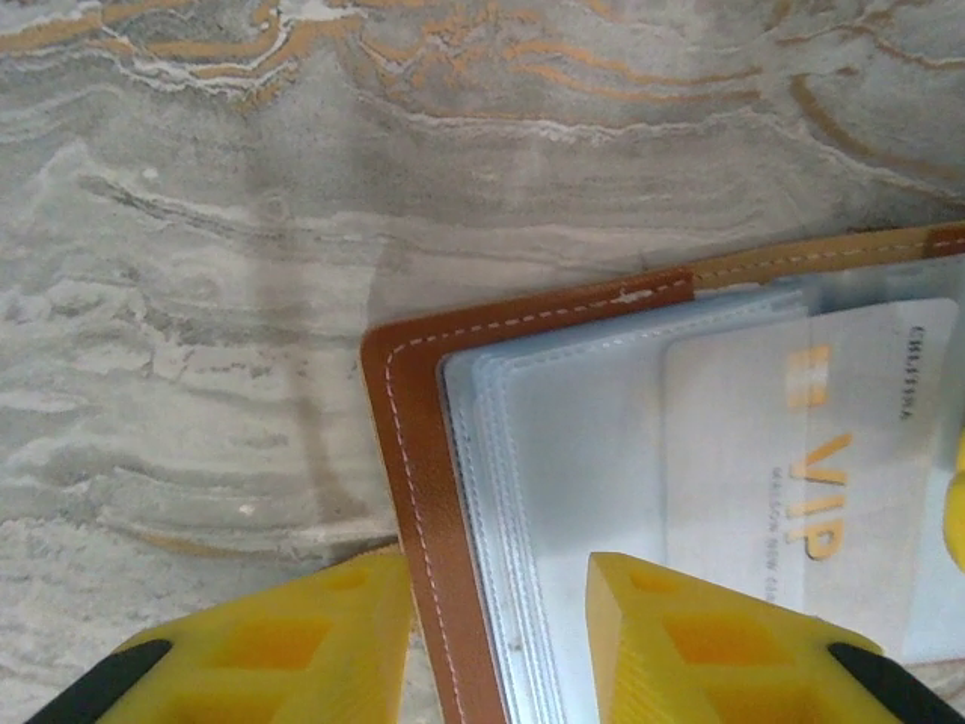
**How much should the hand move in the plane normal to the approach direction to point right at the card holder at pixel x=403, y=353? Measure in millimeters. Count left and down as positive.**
(+16, -31)

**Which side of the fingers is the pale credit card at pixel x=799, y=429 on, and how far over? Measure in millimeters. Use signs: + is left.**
-54

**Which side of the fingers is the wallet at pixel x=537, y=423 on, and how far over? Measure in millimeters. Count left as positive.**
-6

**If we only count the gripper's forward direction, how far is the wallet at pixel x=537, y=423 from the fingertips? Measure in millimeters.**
15

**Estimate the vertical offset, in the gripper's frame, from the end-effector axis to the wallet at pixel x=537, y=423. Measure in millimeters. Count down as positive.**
-21

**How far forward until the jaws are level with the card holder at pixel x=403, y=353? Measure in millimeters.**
19

